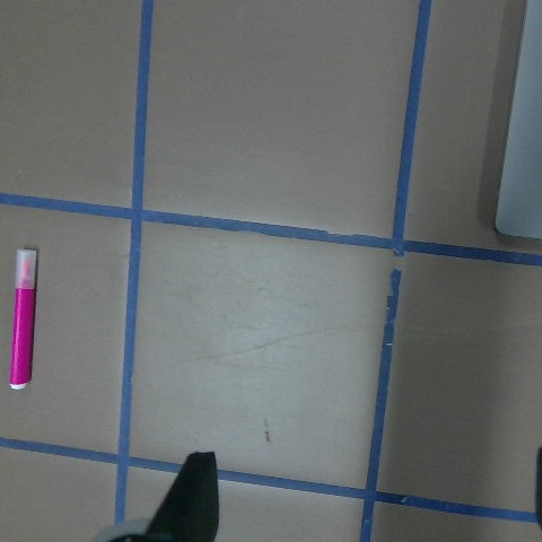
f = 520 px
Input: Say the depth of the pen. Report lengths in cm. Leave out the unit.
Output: 48.8
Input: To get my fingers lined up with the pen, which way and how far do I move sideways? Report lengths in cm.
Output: left: 30.2
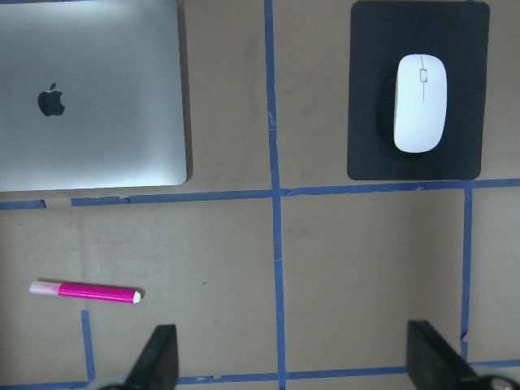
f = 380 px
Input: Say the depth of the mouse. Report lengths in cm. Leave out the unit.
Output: 43.1
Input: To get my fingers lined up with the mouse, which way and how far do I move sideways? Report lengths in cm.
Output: right: 16.9
